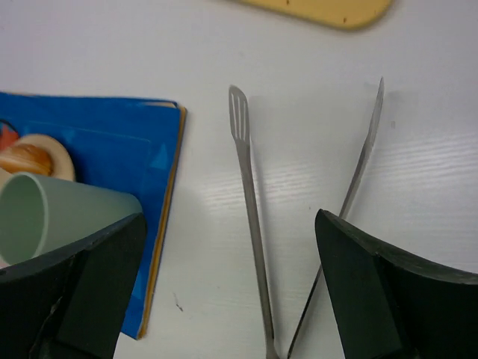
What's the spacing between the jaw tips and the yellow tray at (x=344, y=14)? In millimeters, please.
255 mm, roughly.

